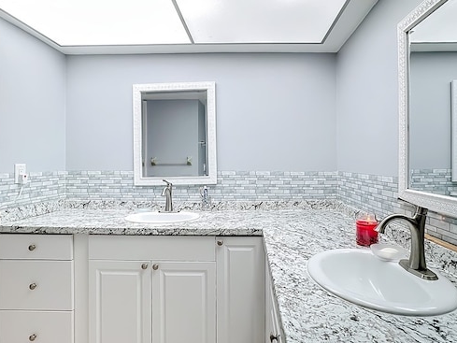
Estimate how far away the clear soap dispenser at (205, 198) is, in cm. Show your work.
Edge pixels: (204, 185), (205, 208)
Real span ≈ 18.6 cm
Span in the image = √((205 - 204)² + (208 - 185)²) = 23 px
Focal length ≈ 300 px
Distance = focal length · real span / span in the image = 300 · 18.6 / 23 = 242.6 cm
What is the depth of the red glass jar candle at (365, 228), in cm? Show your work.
Edge pixels: (367, 214), (367, 247)
Real span ≈ 15.5 cm
Span in the image = 247 - 214 = 33 px
Distance = focal length · real span / span in the image = 300 · 15.5 / 33 = 140.9 cm
